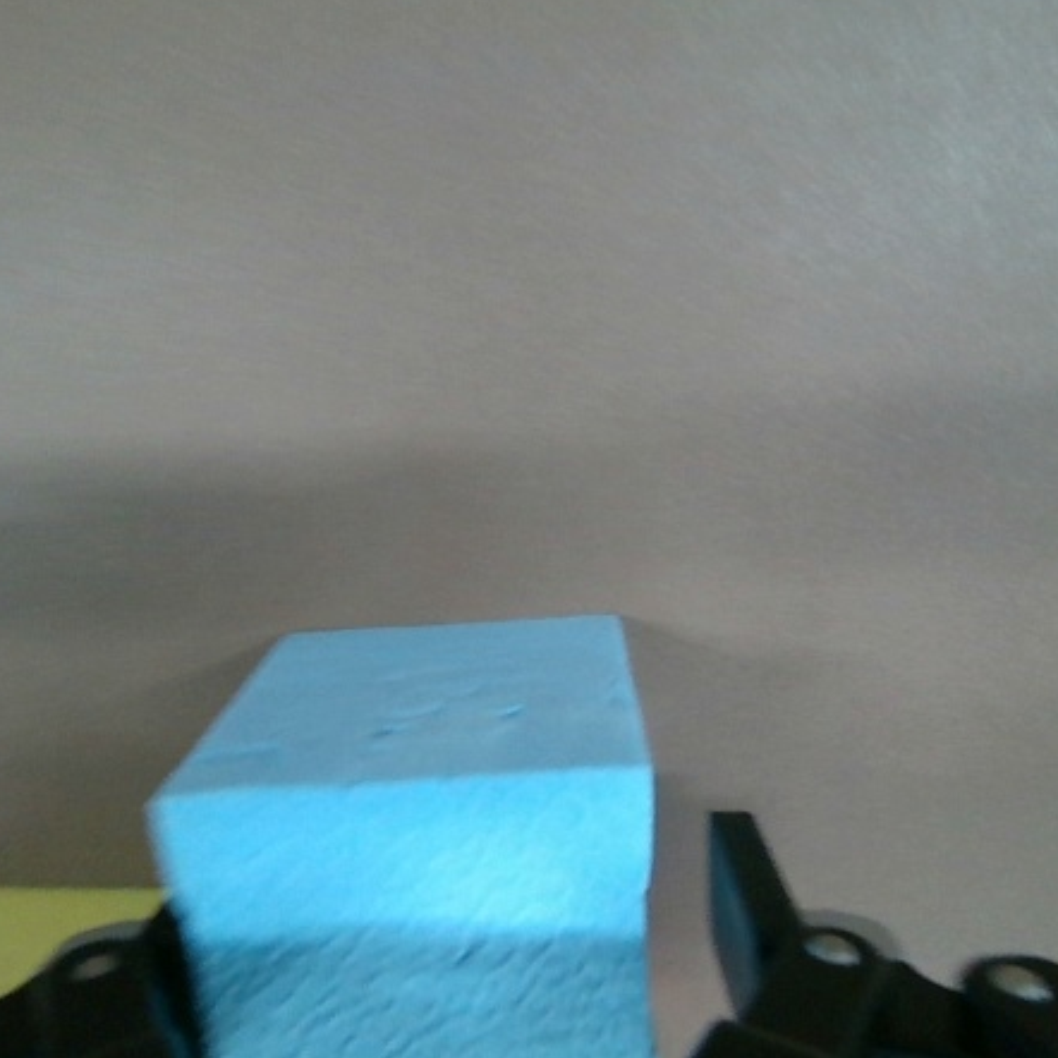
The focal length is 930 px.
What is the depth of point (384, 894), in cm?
10.8
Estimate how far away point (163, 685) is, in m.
0.168
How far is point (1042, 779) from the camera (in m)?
0.170
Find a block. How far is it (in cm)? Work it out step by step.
Location: (405, 834)
Edges: (157, 855), (650, 847)
Apparent size = sqrt((650 - 157)**2 + (855 - 847)**2) = 493 px
Physical size ~ 5.8 cm
Distance from the camera = focal length * physical size / apparent size = 930 * 5.8 / 493 = 10.9 cm
